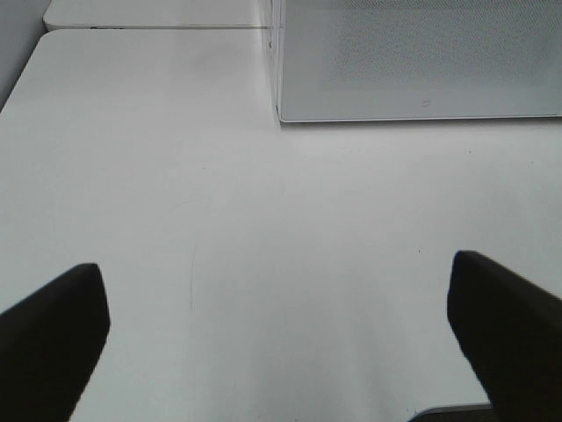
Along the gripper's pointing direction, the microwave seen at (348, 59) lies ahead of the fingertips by 38.6 centimeters.
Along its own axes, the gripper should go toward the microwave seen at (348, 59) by 8.0 centimeters right and 3.9 centimeters up.
